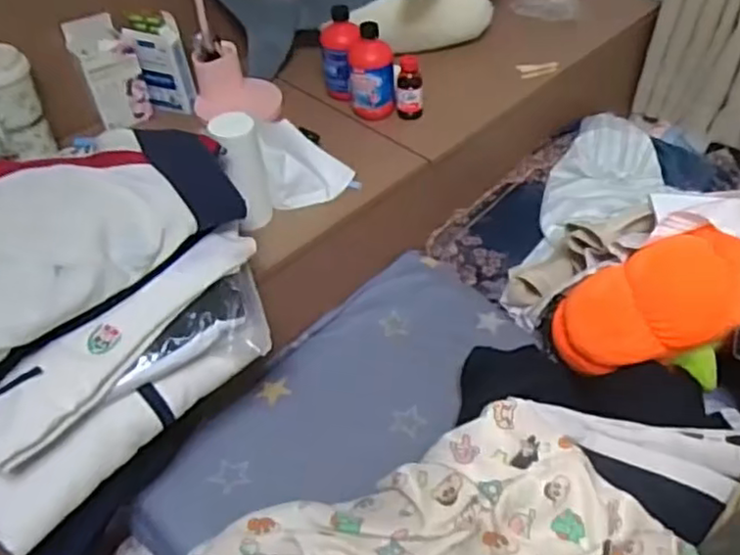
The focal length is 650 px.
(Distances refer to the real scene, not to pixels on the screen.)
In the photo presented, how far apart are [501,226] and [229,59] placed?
554 mm

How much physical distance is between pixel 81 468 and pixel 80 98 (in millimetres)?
692

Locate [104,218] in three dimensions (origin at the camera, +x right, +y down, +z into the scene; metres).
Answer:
(-0.269, -0.062, 0.691)

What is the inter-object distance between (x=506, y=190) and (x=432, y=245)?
19.5 cm

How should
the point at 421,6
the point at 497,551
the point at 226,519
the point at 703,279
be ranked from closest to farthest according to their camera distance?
the point at 497,551 → the point at 703,279 → the point at 226,519 → the point at 421,6

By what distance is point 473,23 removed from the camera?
3.977 ft

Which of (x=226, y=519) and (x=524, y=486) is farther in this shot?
(x=226, y=519)

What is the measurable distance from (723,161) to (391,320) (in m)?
0.794

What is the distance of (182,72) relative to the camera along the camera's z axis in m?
1.100

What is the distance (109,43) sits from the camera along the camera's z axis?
1.033 meters

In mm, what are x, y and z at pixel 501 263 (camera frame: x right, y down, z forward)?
(221, -24, 1075)

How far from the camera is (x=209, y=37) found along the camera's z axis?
109.3cm

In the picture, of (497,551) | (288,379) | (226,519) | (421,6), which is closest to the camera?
(497,551)

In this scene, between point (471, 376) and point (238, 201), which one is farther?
point (471, 376)

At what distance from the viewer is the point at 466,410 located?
2.922 ft

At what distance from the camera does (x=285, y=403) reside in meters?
0.924

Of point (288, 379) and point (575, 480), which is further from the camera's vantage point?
point (288, 379)

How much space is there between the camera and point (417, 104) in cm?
107.7

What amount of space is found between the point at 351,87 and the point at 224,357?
53.8 cm

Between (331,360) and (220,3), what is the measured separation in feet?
2.079

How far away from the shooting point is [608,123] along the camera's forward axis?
1.199 metres

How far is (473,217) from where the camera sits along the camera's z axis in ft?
3.797

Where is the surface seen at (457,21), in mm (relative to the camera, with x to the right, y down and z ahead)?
(166, -487, 1189)
